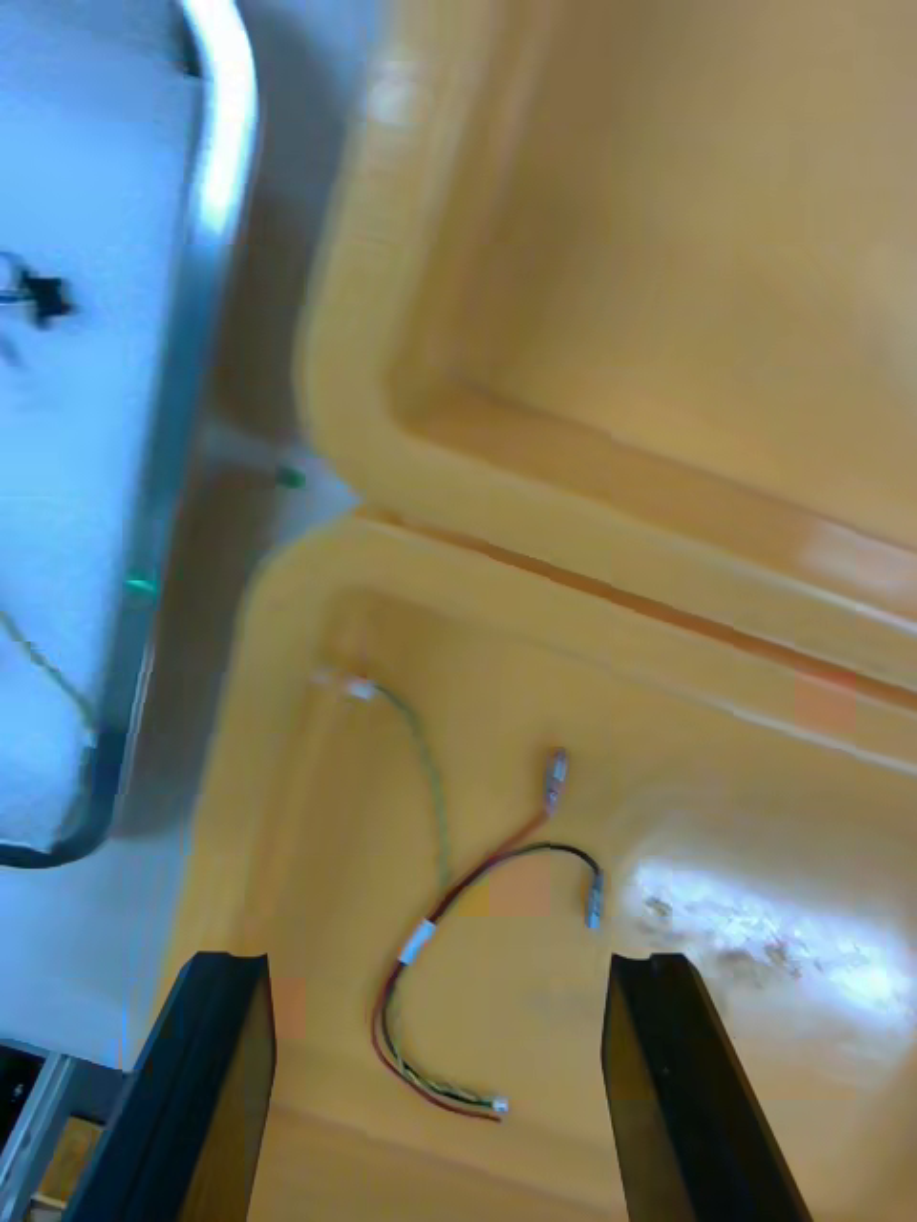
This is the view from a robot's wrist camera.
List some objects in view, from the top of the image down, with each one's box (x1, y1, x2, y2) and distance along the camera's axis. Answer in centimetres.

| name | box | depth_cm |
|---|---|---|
| yellow plastic tray | [298, 0, 917, 687] | 18.8 |
| metal tray | [0, 0, 258, 869] | 14.8 |
| yellow plastic tray | [166, 517, 917, 1222] | 24.2 |
| green wire | [0, 609, 94, 731] | 23.3 |
| wire harness | [348, 678, 604, 1123] | 30.2 |
| green wire | [373, 682, 451, 892] | 23.9 |
| green wire | [390, 991, 493, 1109] | 30.3 |

